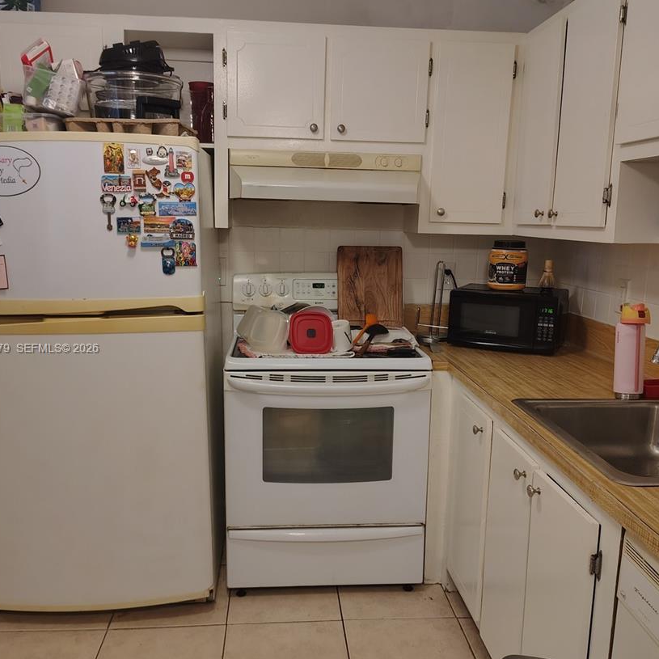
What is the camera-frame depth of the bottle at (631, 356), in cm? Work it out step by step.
Edges: (635, 303), (626, 399)
Real size across the line of sight ≈ 29.3 cm
Size in the image = √((635 - 626)² + (399 - 303)²) = 96 px
Focal length ≈ 670 px
Distance = focal length · real size / size in the image = 670 · 29.3 / 96 = 204.5 cm
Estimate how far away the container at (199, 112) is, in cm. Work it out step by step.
Edges: (201, 81), (202, 144)
Real size across the line of sight ≈ 25.0 cm
Size in the image = √((202 - 201)² + (144 - 81)²) = 63 px
Distance = focal length · real size / size in the image = 670 · 25.0 / 63 = 265.9 cm
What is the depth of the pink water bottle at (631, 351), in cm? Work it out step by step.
Edges: (634, 303), (626, 399)
Real size across the line of sight ≈ 29.1 cm
Size in the image = √((634 - 626)² + (399 - 303)²) = 96 px
Distance = focal length · real size / size in the image = 670 · 29.1 / 96 = 203.1 cm
